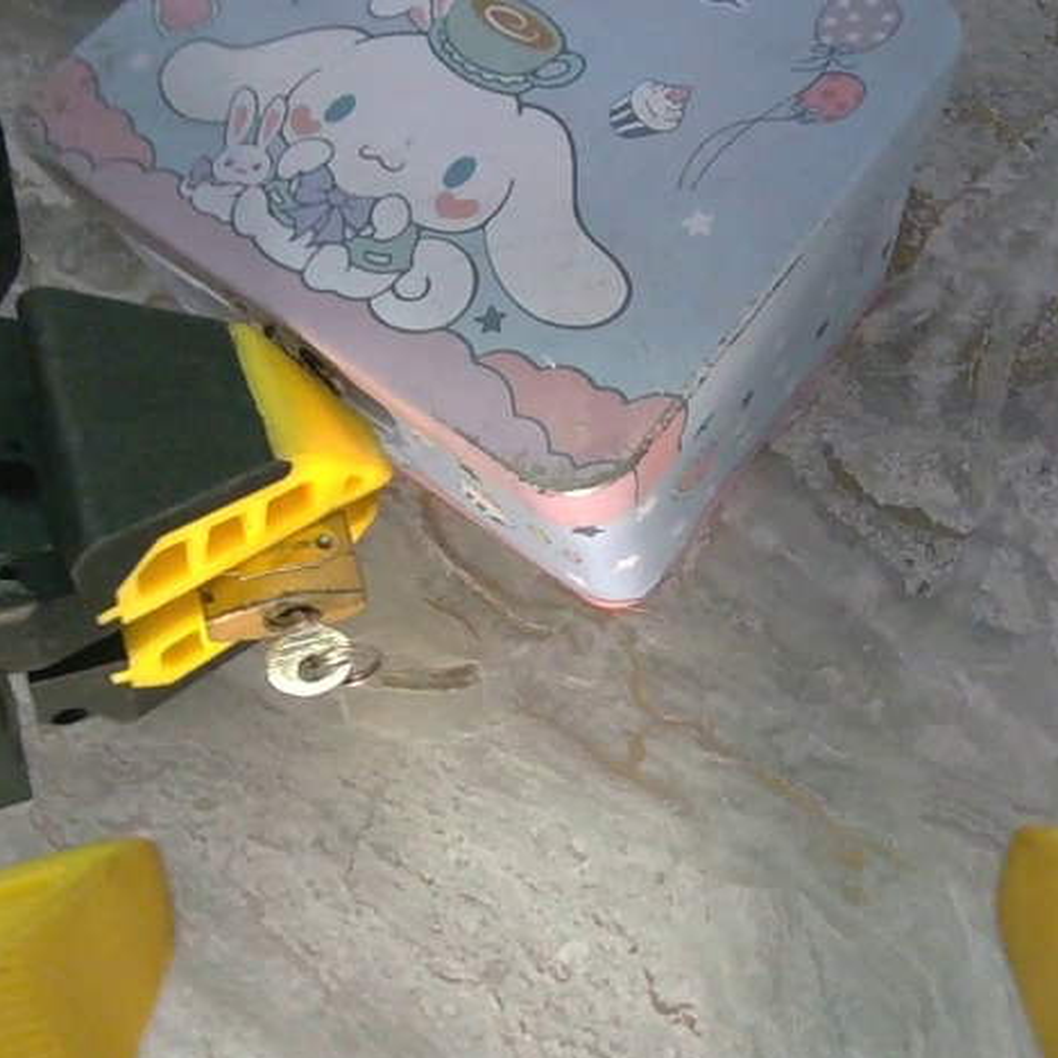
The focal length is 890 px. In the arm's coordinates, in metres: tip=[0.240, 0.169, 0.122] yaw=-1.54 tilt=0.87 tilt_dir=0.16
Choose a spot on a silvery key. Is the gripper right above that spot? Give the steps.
Silvery key: pixel (318, 662)
Spot straight below the gripper: (662, 907)
Offset right in the image ~ -0.058 m
Offset up in the image ~ 0.043 m
Image right, in the arm's axes = (cos(yaw), sin(yaw)) = (cos(-1.54), sin(-1.54)) = (0.031, -1.000)
Image up, in the arm's axes = (-sin(yaw), cos(yaw)) = (1.000, 0.031)
Move = offset right * image right + offset up * image up = -0.058 * (0.031, -1.000) + 0.043 * (1.000, 0.031) = (0.041, 0.059) m
Target = tip + move = (0.240, 0.169) + (0.041, 0.059) = (0.281, 0.228) m
Length of the move = sqrt(0.041**2 + 0.059**2) = 0.072 m
Lined up (within 0.02 m)? 0.072 >= 0.02, so no
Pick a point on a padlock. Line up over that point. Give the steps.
Padlock: pixel (284, 594)
Spot straight below the gripper: (662, 907)
Offset right in the image ~ -0.062 m
Offset up in the image ~ 0.054 m
Image right, in the arm's axes = (cos(yaw), sin(yaw)) = (cos(-1.54), sin(-1.54)) = (0.031, -1.000)
Image up, in the arm's axes = (-sin(yaw), cos(yaw)) = (1.000, 0.031)
Move = offset right * image right + offset up * image up = -0.062 * (0.031, -1.000) + 0.054 * (1.000, 0.031) = (0.052, 0.064) m
Target = tip + move = (0.240, 0.169) + (0.052, 0.064) = (0.292, 0.233) m
Length of the move = sqrt(0.052**2 + 0.064**2) = 0.082 m
Lined up before moving (within 0.02 m)? 0.082 >= 0.02, so no
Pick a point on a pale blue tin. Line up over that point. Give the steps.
Pale blue tin: pixel (529, 205)
Spot straight below the gripper: (662, 907)
Offset right in the image ~ -0.013 m
Offset up in the image ~ 0.122 m
Image right, in the arm's axes = (cos(yaw), sin(yaw)) = (cos(-1.54), sin(-1.54)) = (0.031, -1.000)
Image up, in the arm's axes = (-sin(yaw), cos(yaw)) = (1.000, 0.031)
Move = offset right * image right + offset up * image up = -0.013 * (0.031, -1.000) + 0.122 * (1.000, 0.031) = (0.122, 0.017) m
Target = tip + move = (0.240, 0.169) + (0.122, 0.017) = (0.362, 0.186) m
Length of the move = sqrt(0.122**2 + 0.017**2) = 0.123 m
Lined up before moving (within 0.02 m)? 0.123 >= 0.02, so no
